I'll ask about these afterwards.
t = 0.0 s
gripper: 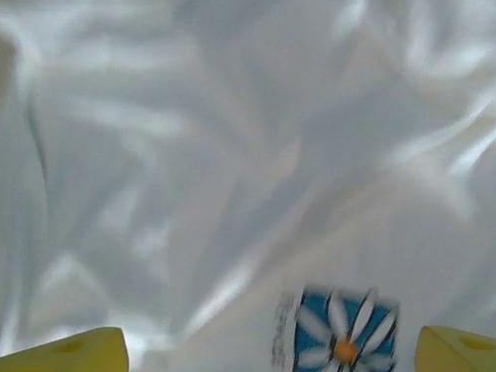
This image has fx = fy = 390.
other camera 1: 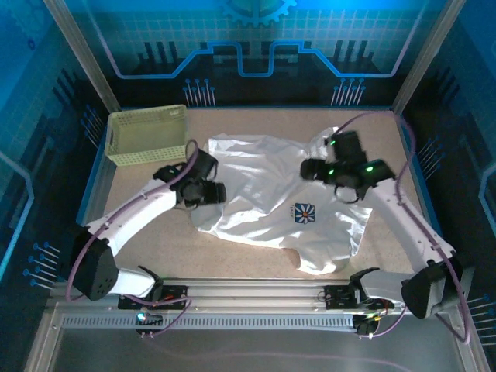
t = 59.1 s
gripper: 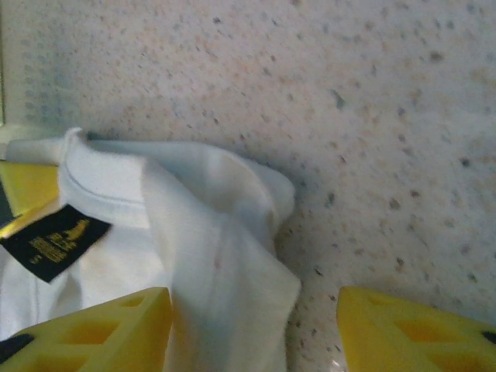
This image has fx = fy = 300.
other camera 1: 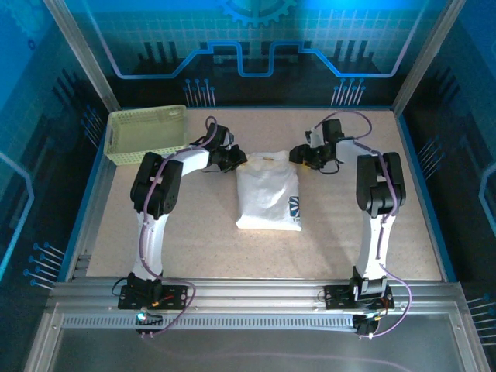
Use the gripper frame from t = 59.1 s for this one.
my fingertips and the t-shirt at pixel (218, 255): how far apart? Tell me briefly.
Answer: Something like 1.8 centimetres.
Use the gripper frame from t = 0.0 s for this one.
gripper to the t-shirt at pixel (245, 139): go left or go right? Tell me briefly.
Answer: The t-shirt at pixel (245, 139)? left.
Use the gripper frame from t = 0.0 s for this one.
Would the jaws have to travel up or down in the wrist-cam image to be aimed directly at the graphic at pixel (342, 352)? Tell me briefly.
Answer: In the picture, down.
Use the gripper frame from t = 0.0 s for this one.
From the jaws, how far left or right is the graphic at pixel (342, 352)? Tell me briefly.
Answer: Estimate: 5.4 centimetres right.
